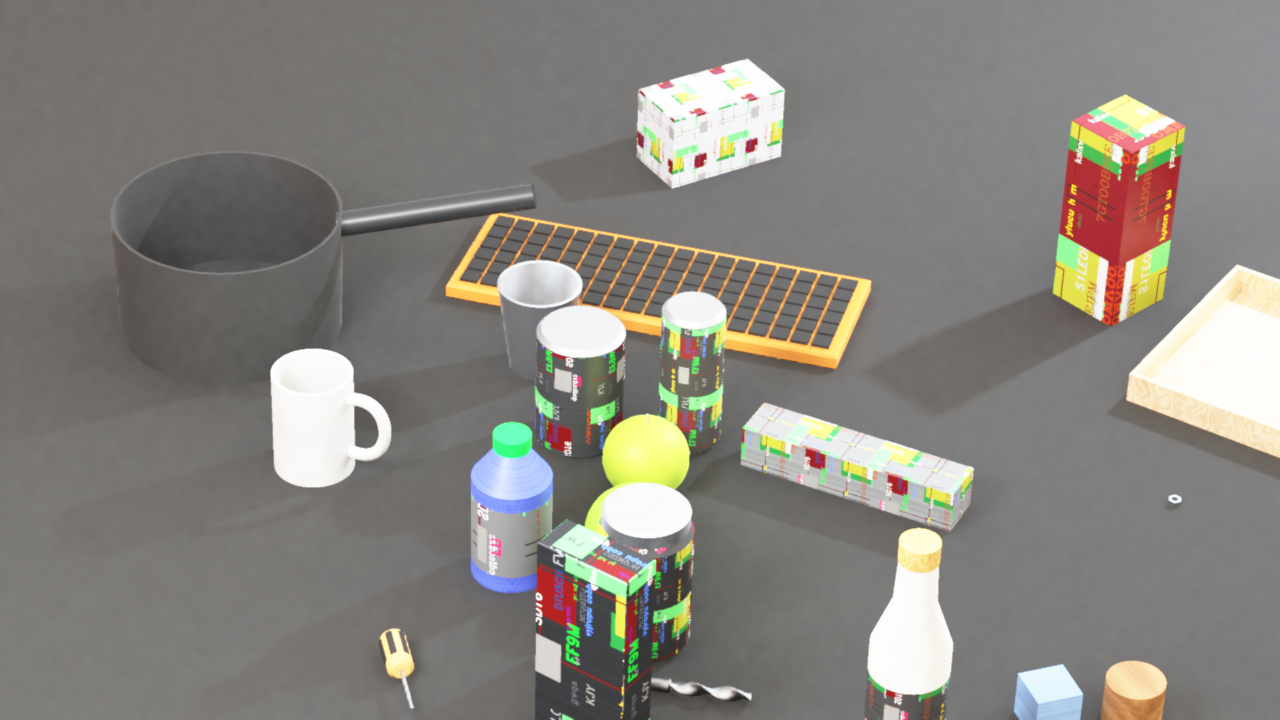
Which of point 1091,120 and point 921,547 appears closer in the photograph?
point 921,547

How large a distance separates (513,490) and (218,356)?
15.09 inches

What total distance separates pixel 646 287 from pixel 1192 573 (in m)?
0.580

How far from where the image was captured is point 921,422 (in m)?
3.096

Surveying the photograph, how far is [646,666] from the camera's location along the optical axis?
2.684 m

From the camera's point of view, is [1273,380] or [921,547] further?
[1273,380]

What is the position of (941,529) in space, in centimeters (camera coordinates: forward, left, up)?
(297.2, -24.7, -13.9)

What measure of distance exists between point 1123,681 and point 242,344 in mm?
823

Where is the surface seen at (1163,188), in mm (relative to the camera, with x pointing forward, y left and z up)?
(3181, -459, 151)

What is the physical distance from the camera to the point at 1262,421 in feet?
10.051

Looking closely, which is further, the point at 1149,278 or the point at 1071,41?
the point at 1071,41

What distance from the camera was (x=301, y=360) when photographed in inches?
118.07

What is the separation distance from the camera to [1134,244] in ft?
10.464

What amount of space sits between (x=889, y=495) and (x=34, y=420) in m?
0.724

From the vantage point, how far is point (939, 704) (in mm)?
2636

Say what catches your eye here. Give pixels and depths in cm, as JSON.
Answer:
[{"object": "block", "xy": [1047, 695], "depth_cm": 274.3}, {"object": "keyboard", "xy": [660, 271], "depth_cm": 324.7}]

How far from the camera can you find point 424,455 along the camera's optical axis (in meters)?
3.037

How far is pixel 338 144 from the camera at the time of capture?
135.61 inches
